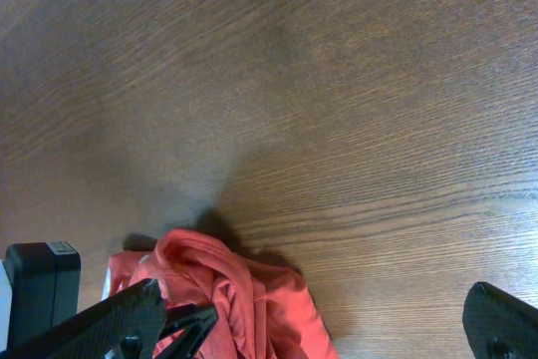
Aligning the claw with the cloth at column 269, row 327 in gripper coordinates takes 4 cm left and 18 cm down.
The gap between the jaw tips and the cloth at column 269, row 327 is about 23 cm.
